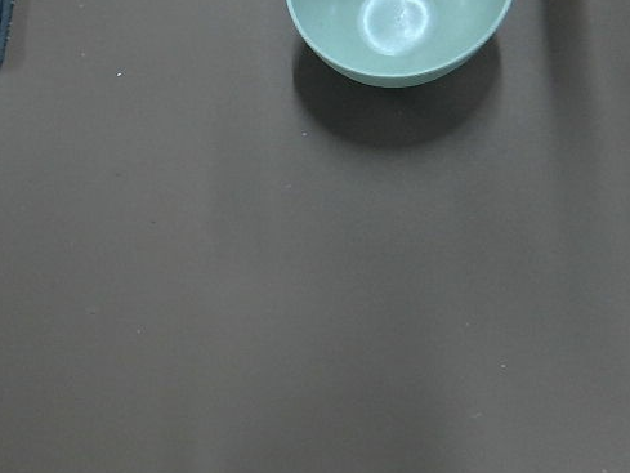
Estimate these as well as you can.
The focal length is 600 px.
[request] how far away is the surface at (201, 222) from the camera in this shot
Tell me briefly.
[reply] 39.3 cm or so.
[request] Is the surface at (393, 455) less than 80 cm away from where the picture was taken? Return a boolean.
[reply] true
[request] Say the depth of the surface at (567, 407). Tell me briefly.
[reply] About 34.4 cm from the camera.
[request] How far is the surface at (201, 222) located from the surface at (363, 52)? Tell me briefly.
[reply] Just about 15.5 cm.
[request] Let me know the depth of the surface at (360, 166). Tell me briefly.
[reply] 38.5 cm or so.
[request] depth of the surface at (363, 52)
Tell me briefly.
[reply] The depth is 38.6 cm.
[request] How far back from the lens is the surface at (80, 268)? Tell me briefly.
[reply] It's 40.0 cm away.
